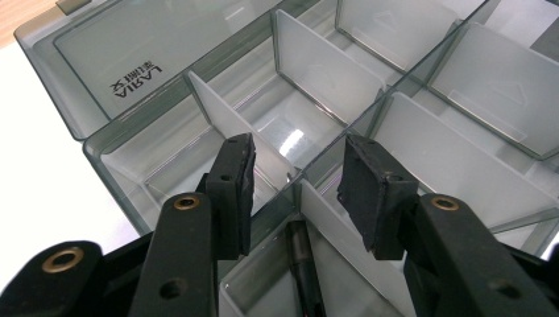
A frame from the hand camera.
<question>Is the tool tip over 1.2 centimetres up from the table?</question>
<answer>Yes</answer>
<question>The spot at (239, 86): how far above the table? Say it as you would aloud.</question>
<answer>Zero centimetres</answer>
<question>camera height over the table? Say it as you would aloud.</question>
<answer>Thirteen centimetres</answer>
